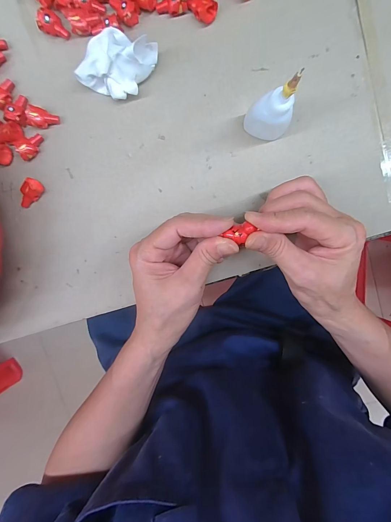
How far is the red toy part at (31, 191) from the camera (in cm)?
26.1
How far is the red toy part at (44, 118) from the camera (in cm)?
25.2
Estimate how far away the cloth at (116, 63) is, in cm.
23.5
